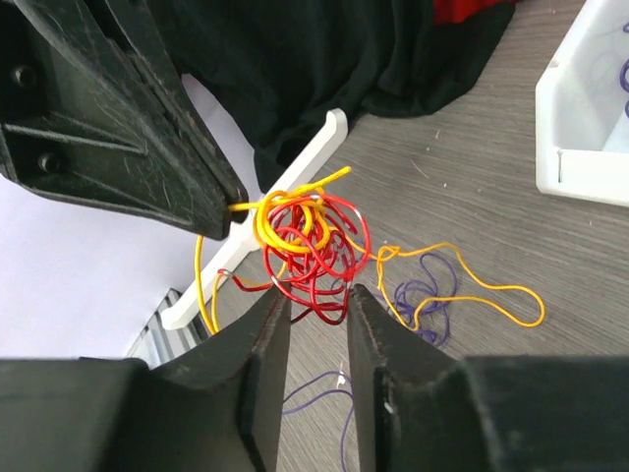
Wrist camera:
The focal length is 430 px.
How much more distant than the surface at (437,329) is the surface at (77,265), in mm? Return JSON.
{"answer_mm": 312}

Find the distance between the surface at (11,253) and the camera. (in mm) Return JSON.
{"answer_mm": 576}

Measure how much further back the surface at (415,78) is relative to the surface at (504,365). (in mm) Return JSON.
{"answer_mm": 385}

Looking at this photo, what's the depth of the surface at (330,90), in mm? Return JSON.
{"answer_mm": 545}

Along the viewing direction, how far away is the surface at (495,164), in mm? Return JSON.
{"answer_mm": 343}

